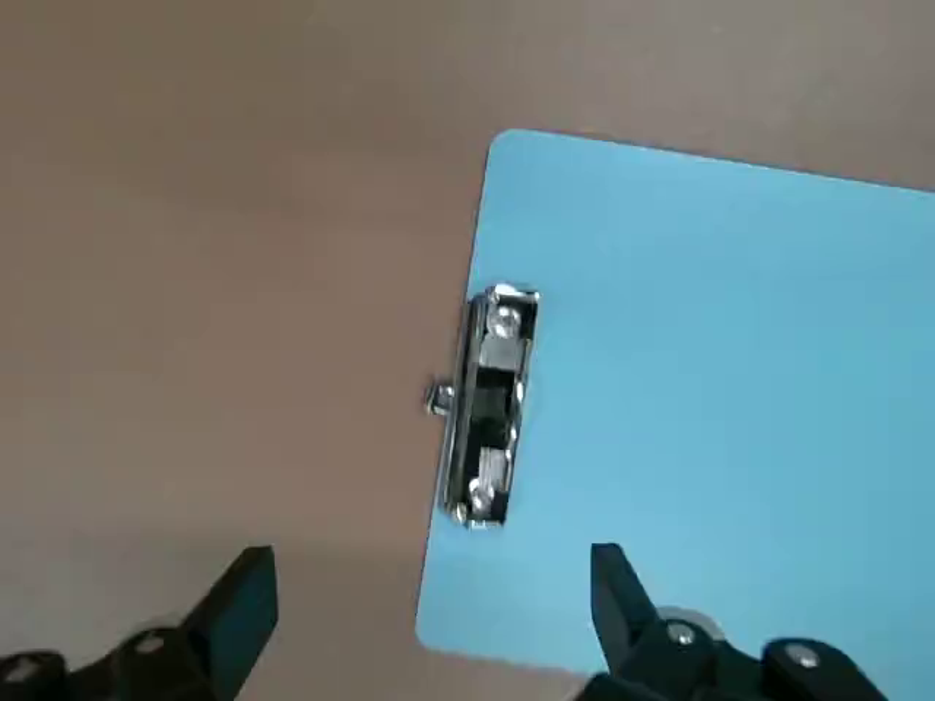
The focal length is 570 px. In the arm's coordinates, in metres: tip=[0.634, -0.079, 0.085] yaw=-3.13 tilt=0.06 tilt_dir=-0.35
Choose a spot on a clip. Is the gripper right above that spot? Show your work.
Clip: at (488, 405)
Where the gripper would land: (458, 472)
Gap right in the picture ≈ 0.012 m
Gap up in the picture ≈ 0.028 m
Picture right, in the arm's axes = (cos(yaw), sin(yaw)) = (cos(-3.13), sin(-3.13)) = (-1.000, -0.012)
Picture up, in the arm's axes = (-sin(yaw), cos(yaw)) = (0.012, -1.000)
Move = gap right · picture right + gap up · picture up = 0.012 · (-1.000, -0.012) + 0.028 · (0.012, -1.000) = (-0.012, -0.028) m
Target = tip + move = (0.634, -0.079) + (-0.012, -0.028) = (0.622, -0.107) m
Distance to move = √((-0.012)² + (-0.028)²) = 0.030 m
Lined up (within 0.02 m)? 0.030 ≥ 0.02, so no
